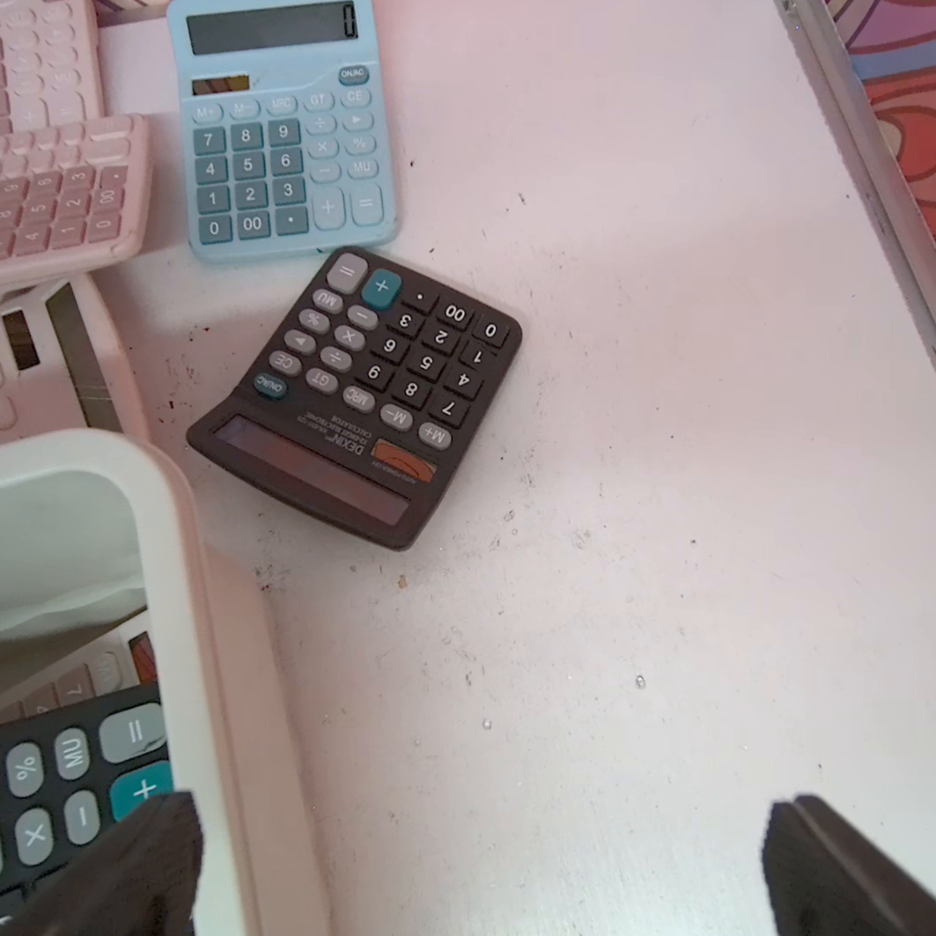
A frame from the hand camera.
If this photo were flipped horizontally, which side would the blue calculator located at [279, 57] be on, right or left? right
Fill the blank with left or right so the sentence is incorrect for the camera view: 'The gripper is not to the ___ of the blue calculator located at [279, 57].' right
Which side of the gripper, left or right, faces toward the black calculator located at [343, 427] in the camera image? left
